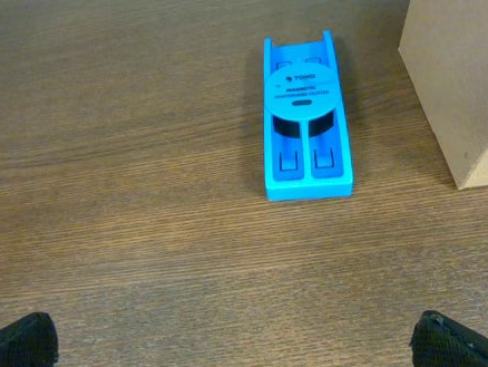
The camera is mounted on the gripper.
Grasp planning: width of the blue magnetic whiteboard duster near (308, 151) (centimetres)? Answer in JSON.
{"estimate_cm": 5.1}
